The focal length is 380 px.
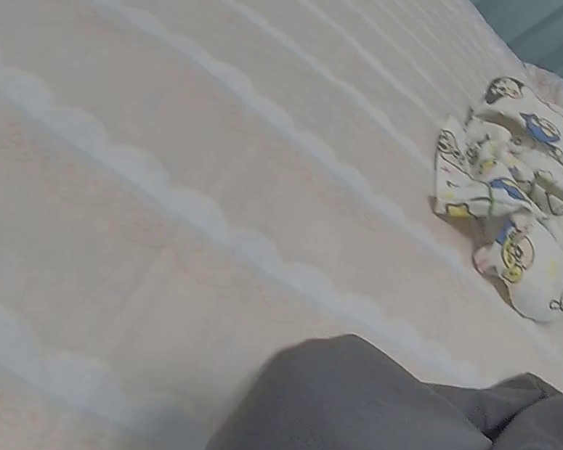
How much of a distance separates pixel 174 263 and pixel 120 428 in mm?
59

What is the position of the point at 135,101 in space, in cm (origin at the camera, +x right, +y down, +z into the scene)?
(-6.4, -5.4, 16.4)

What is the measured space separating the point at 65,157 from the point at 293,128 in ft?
0.38

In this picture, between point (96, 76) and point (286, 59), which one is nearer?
point (96, 76)

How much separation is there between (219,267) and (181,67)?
10.6 cm

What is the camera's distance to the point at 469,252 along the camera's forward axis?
254 mm

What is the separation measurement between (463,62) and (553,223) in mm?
351

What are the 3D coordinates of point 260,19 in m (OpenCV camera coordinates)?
(-0.019, -0.139, 0.249)

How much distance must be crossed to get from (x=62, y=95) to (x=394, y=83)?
10.23 inches

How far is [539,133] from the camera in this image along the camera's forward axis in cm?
32.6

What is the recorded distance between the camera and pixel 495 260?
234 millimetres

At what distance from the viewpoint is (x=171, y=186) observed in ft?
0.51

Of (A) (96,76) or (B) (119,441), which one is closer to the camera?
(B) (119,441)

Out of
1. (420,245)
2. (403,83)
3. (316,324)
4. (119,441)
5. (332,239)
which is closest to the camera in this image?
(119,441)

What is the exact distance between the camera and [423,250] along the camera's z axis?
223 mm

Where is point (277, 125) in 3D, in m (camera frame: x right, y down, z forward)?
(-0.003, -0.053, 0.205)

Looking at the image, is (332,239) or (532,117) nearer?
(332,239)

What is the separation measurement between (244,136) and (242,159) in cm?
1.5

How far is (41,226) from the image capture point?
0.396ft

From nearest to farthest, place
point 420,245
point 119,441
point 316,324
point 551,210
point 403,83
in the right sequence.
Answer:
point 119,441
point 316,324
point 420,245
point 551,210
point 403,83

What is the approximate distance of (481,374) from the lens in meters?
0.20

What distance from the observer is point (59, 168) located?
0.13m

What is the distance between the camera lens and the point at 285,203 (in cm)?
18.1
